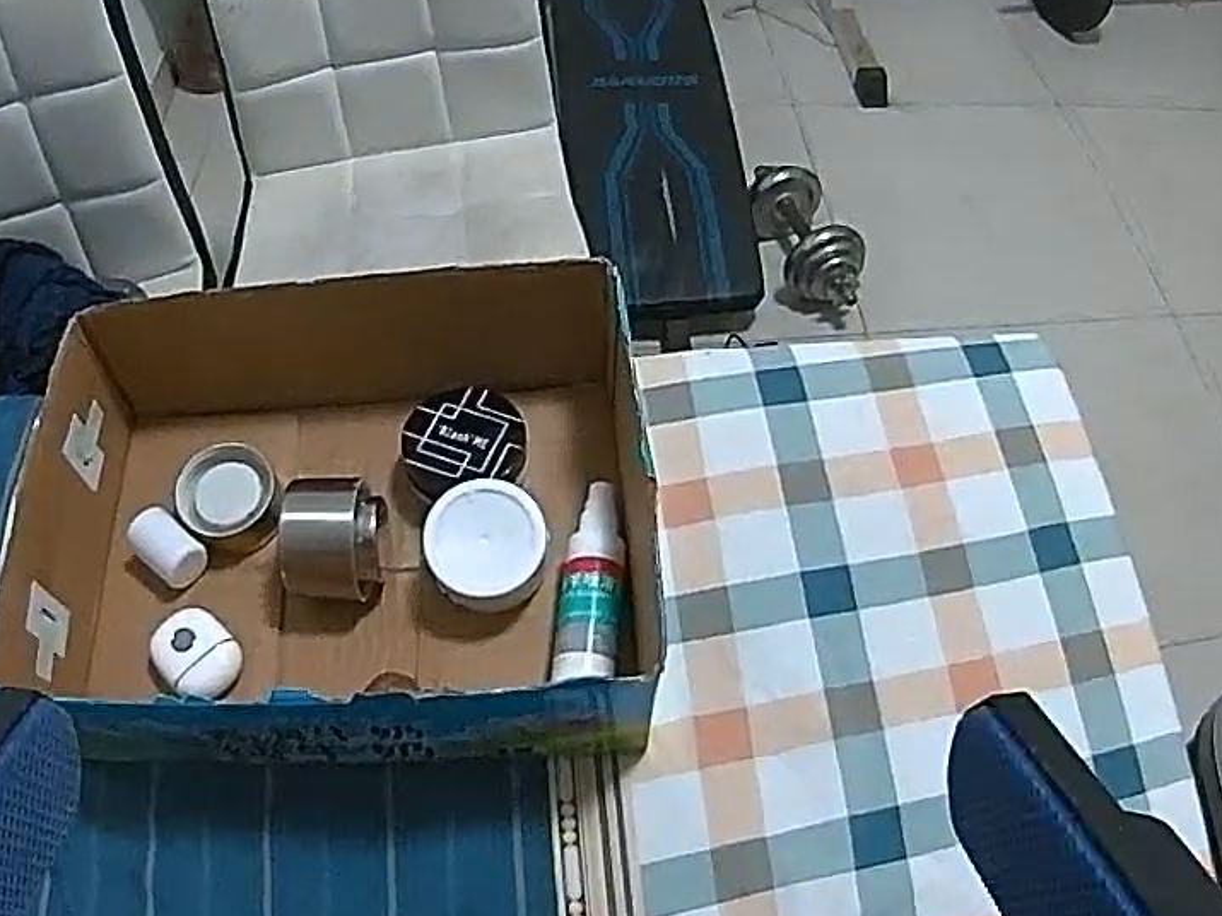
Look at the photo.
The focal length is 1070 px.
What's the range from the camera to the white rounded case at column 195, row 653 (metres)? 0.544 m.
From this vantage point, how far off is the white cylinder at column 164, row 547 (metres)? 0.581 m.
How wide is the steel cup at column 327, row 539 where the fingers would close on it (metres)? 0.056 m.
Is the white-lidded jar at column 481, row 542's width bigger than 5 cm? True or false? True.
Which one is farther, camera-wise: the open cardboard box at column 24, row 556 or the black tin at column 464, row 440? The black tin.
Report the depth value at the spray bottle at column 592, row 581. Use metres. 0.541 m.
